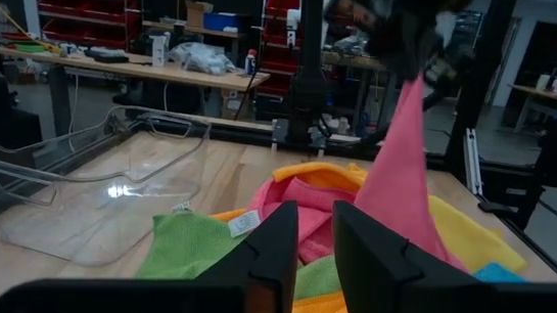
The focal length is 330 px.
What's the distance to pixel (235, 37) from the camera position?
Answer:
I'd say 3529 mm.
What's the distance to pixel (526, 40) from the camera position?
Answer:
I'd say 4313 mm.
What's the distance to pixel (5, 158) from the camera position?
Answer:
I'd say 385 mm.
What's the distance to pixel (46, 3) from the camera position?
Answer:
I'd say 3687 mm.
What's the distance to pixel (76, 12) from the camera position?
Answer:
I'd say 3662 mm.
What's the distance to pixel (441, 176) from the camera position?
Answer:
I'd say 722 mm.
